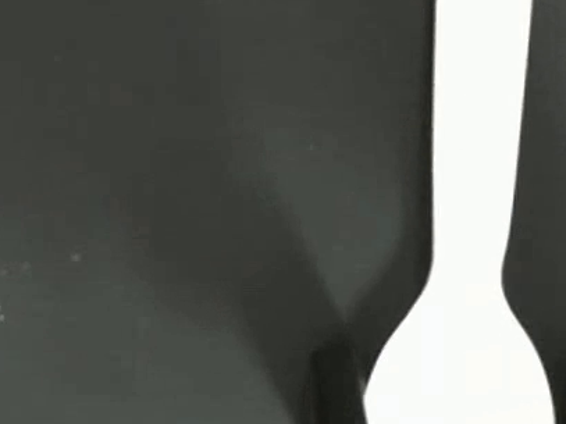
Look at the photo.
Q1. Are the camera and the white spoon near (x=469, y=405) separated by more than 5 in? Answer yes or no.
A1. Yes.

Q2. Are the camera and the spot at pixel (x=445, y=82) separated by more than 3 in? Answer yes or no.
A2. Yes.

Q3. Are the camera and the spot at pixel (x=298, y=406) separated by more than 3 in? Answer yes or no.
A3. Yes.

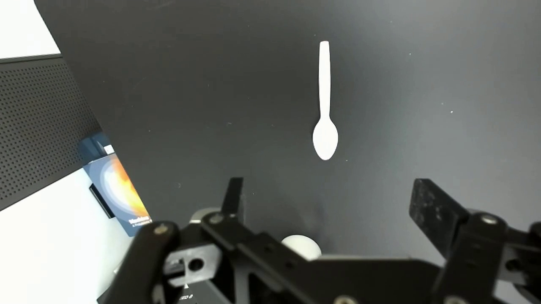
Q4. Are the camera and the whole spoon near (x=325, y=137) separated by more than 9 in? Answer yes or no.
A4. Yes.

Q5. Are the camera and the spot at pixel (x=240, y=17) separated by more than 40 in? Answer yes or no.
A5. No.

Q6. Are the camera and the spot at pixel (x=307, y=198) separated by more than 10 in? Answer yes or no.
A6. Yes.

